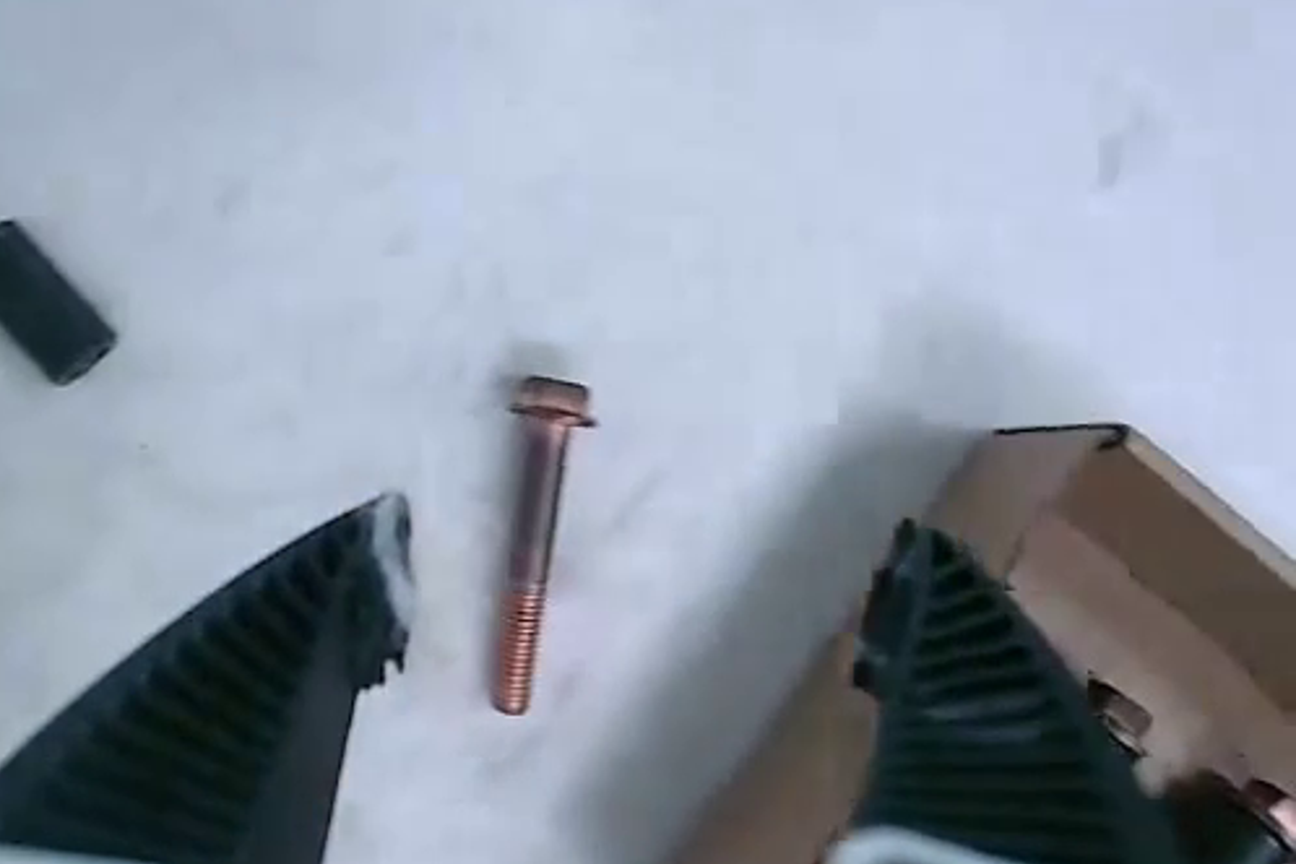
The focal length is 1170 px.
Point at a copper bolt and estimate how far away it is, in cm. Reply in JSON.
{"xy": [553, 407], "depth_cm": 24.2}
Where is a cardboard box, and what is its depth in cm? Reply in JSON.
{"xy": [1154, 589], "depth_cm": 26.3}
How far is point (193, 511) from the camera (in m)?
0.244
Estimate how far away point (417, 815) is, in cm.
24.7
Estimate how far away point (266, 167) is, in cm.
24.8
